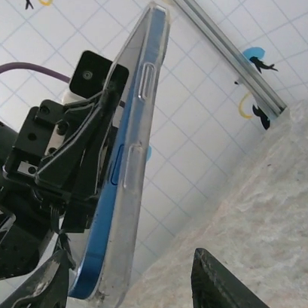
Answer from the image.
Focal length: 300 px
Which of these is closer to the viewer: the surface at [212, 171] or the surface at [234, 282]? the surface at [234, 282]
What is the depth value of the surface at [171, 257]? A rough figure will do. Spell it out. six hundred seventy-four millimetres
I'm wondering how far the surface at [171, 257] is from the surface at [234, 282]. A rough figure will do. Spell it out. six hundred thirty-seven millimetres
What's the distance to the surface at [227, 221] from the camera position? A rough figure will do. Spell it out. six hundred twenty-one millimetres
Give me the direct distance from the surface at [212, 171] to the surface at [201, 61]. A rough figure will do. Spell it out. three hundred one millimetres
